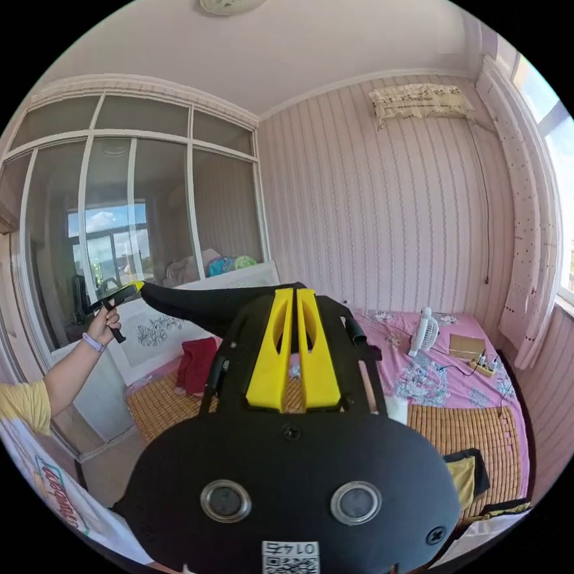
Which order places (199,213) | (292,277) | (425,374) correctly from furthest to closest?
(292,277) > (199,213) > (425,374)

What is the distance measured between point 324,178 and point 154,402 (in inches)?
91.29

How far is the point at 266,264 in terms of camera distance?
2140 mm

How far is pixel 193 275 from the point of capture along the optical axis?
5.076 ft

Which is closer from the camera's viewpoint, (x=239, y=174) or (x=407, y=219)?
(x=407, y=219)

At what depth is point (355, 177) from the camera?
58.17 inches

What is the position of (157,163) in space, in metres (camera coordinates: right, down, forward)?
(-1.238, -1.169, 1.236)

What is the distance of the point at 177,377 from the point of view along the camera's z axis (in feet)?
3.339

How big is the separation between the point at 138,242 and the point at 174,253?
348 mm

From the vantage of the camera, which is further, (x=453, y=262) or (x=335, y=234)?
(x=335, y=234)

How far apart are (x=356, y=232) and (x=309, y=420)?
5.922ft

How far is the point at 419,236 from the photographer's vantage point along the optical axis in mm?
1290

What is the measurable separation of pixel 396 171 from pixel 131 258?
2388 mm

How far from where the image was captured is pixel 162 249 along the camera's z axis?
1406mm

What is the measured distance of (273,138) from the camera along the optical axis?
6.003ft

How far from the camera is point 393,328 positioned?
128.0 centimetres

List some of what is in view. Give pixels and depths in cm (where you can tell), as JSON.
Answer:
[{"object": "bed", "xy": [448, 387]}, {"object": "small fan", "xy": [423, 338], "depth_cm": 93.3}, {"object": "box", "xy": [466, 346]}, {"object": "glass partition", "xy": [109, 230]}]

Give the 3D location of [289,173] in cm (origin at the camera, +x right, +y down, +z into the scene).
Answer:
(2.2, -129.6, 185.9)
